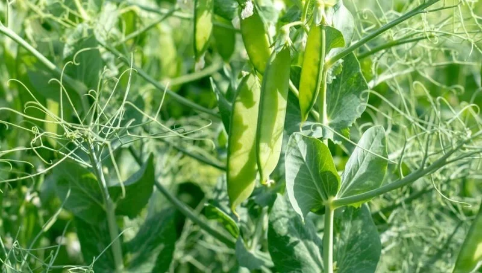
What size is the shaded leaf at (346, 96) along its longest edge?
4.6 centimetres
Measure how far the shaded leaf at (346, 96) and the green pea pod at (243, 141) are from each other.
7.5 centimetres
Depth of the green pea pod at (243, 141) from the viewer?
51.2 centimetres
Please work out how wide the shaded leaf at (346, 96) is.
2.3 centimetres
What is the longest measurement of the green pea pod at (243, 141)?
7.2 centimetres
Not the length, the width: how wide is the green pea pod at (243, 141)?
1.4 centimetres
